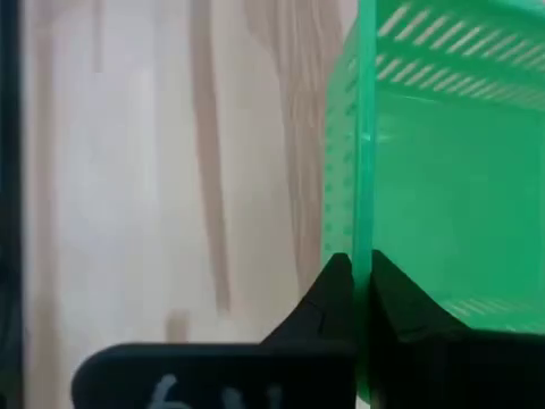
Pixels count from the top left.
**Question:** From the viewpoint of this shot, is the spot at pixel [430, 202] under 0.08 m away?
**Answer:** No.

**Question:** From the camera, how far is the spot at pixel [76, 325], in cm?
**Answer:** 23.2 cm.

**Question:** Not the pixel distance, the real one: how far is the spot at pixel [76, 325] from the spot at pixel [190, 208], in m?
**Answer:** 0.098 m.

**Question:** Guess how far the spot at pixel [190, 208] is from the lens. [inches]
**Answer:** 9.0 in.

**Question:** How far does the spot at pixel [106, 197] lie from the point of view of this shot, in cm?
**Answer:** 24.1 cm.

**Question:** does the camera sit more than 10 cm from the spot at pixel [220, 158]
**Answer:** Yes.

